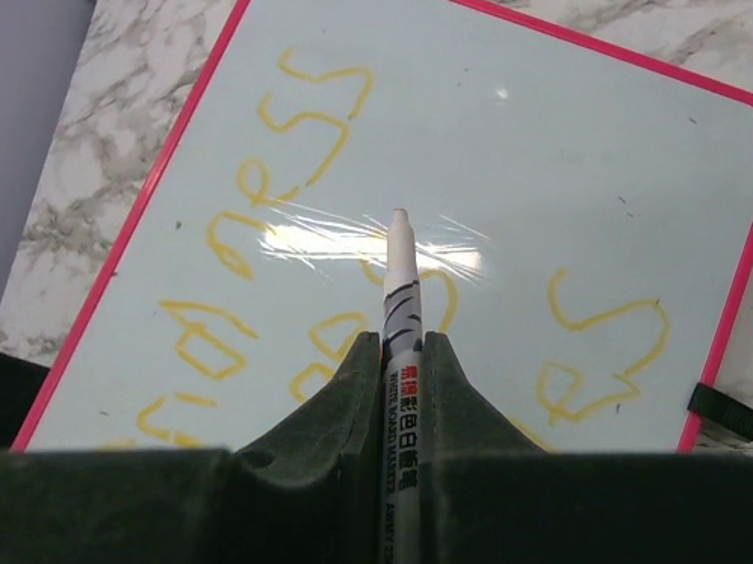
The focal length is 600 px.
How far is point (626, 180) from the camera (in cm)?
27.6
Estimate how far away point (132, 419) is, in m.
0.27
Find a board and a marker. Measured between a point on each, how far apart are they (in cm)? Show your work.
Board: pixel (585, 183), depth ≈ 27.6 cm
Marker: pixel (396, 561), depth ≈ 9.5 cm
Difference in the image plane ≈ 11.6 cm
Depth difference = 27.6 - 9.5 = 18.1 cm
Straight-line distance = √(difference in the image plane² + depth difference²) = √(11.6² + 18.1²) = 21.5 cm
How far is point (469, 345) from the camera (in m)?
0.27
